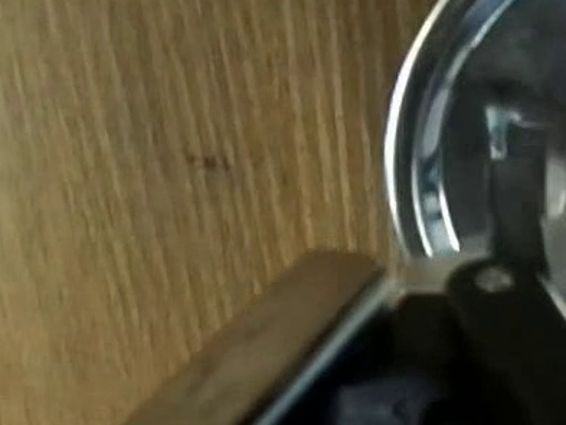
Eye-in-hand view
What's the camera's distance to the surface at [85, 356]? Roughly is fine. 26cm.
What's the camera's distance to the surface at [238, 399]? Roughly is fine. 10cm.
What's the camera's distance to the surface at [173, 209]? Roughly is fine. 24cm.
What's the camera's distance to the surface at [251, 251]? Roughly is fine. 24cm.
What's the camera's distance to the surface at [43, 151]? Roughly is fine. 24cm.
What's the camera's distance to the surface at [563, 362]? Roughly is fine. 11cm.
